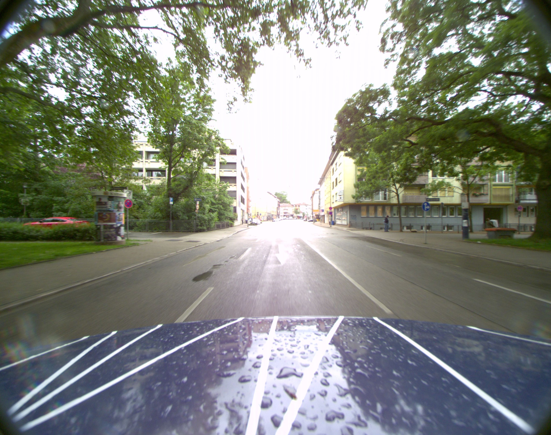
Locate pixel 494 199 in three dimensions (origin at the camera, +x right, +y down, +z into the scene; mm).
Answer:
(33744, -3051, 30000)

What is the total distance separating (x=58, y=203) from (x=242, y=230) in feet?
69.9

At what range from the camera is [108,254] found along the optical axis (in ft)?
28.7

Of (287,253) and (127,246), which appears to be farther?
(127,246)

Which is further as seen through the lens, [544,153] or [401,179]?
[401,179]

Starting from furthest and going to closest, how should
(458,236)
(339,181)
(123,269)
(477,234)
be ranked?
(339,181) → (477,234) → (458,236) → (123,269)

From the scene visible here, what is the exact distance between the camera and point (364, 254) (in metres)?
8.83

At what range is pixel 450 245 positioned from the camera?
11.4 meters

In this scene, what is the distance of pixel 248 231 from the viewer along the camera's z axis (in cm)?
2500

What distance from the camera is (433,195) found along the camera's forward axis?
97.5 feet

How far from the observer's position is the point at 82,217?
20.8m

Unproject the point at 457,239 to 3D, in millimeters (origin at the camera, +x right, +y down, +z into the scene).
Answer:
(14633, 1578, 15656)

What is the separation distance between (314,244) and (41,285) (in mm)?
10938

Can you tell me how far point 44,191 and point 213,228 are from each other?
66.0 feet

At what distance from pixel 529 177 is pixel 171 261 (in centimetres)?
1995

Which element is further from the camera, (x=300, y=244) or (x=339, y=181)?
(x=339, y=181)

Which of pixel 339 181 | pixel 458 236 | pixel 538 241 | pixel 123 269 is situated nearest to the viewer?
pixel 123 269

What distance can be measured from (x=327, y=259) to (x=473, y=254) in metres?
7.05

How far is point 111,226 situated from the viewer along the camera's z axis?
32.6 feet

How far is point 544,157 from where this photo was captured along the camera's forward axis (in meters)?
10.0

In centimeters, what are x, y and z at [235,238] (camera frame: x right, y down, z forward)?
(-352, 165, 1662)

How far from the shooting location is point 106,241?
32.1 feet

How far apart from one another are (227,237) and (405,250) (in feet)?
44.5
